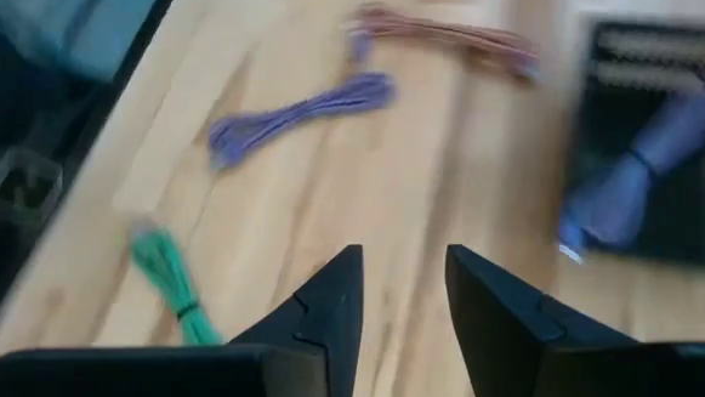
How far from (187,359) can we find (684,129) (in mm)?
299

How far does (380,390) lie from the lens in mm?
246

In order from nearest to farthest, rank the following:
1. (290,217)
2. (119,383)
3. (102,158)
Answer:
1. (119,383)
2. (290,217)
3. (102,158)

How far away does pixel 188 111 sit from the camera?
370mm

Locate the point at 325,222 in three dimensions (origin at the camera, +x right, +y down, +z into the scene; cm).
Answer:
(-1.9, 1.8, 29.7)

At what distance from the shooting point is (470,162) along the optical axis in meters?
0.290

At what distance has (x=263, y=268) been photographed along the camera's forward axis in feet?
0.965

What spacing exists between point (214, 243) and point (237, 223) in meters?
0.023

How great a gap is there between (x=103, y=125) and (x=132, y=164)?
0.064 metres

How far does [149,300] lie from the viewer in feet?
1.001

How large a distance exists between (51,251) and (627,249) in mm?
440

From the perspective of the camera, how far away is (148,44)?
16.48 inches

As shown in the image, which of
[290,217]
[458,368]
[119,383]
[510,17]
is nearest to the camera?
[119,383]

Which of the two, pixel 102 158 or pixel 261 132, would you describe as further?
pixel 102 158

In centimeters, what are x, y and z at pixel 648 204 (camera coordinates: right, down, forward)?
(19.6, 0.4, 24.7)

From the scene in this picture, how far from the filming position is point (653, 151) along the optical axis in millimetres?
221

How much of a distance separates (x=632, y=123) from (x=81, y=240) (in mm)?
443

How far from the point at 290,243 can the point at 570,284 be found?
0.637ft

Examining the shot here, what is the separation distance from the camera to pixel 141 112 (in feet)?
1.256

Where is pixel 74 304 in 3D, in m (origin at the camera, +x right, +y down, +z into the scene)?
(-0.218, 0.083, 0.319)

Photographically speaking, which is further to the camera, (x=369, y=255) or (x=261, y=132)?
(x=261, y=132)

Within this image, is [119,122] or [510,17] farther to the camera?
[119,122]

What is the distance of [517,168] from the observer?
280 mm
